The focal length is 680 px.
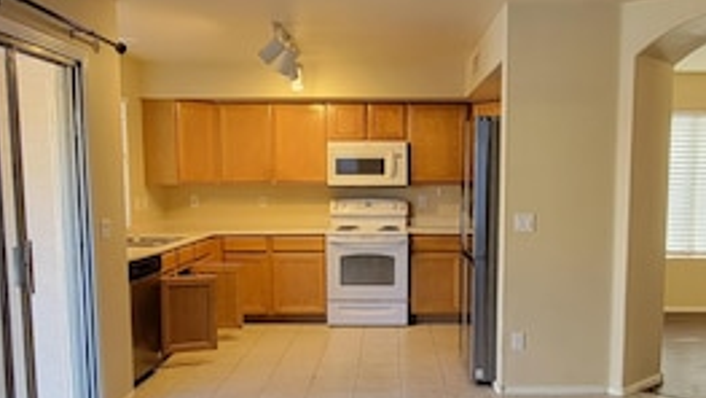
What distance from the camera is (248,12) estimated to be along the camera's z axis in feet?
14.5

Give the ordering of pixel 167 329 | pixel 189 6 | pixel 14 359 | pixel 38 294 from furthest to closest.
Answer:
pixel 167 329, pixel 189 6, pixel 38 294, pixel 14 359

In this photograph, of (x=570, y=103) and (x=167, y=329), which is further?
(x=167, y=329)

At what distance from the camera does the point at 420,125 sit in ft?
21.4

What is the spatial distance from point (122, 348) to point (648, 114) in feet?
11.6

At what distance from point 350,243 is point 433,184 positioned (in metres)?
1.07

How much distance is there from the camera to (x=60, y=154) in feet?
12.0

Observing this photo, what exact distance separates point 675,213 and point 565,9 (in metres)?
3.37

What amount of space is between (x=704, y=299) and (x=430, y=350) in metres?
3.18

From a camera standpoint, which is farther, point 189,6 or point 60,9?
point 189,6

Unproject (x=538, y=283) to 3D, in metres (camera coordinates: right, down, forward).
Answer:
(1.18, 0.55, 4.22)

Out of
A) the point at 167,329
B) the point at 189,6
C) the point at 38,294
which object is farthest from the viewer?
the point at 167,329

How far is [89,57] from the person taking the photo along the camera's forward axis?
3821 millimetres

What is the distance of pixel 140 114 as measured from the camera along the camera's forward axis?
6.57 m

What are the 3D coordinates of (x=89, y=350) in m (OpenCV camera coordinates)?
(-1.44, 0.85, 3.79)

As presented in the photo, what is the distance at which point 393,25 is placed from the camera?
4.81 meters

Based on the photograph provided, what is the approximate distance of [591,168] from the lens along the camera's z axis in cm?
420

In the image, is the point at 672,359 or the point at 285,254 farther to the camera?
the point at 285,254

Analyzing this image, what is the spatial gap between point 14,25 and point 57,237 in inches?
44.3

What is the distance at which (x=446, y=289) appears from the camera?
20.8 ft

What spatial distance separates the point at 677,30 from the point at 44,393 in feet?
13.5

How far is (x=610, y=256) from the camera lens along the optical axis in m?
4.21

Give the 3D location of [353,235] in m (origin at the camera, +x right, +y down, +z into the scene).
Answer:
(0.02, 0.36, 6.30)
